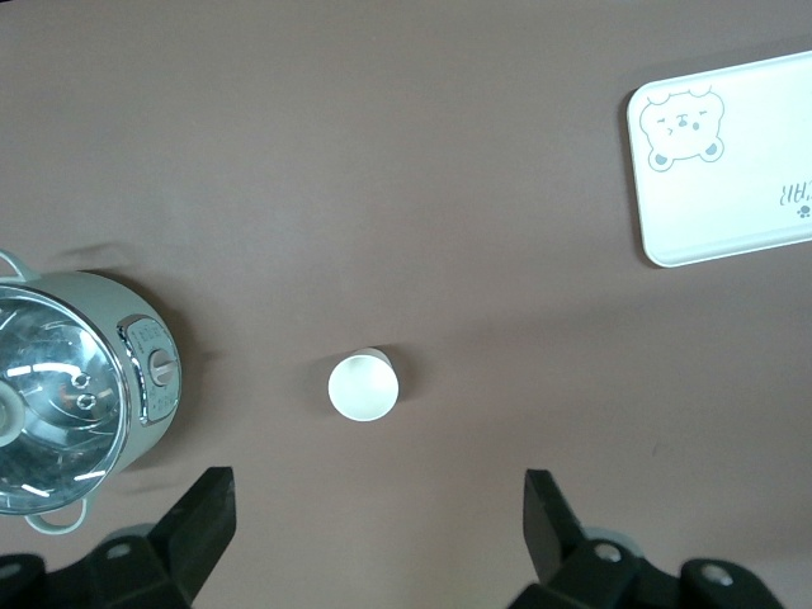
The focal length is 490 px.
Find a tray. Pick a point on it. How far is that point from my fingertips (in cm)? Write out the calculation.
Where the fingertips would meet: at (379, 495), depth ≈ 16.4 cm
Tray: at (720, 138), depth ≈ 59.1 cm
Forward = object depth − fingertip depth = 59.1 − 16.4 = 42.7 cm
Right of the fingertips ≈ 38.6 cm
Down from the fingertips ≈ -27.0 cm
Straight-line distance = √(forward² + right² + down²) = √(42.7² + 38.6² + (-27.0)²) = 63.6 cm
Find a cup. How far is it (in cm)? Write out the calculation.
Location: (362, 387)
Opposite edges: (348, 357), (379, 418)
Size in the image = √((379 − 348)² + (418 − 357)²) = 68 px
Physical size ≈ 7.6 cm
Depth = focal length × physical size / size in the image = 490 × 7.6 / 68 = 54.8 cm
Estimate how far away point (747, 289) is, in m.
0.620
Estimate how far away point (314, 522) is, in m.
0.658
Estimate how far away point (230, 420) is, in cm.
63.8
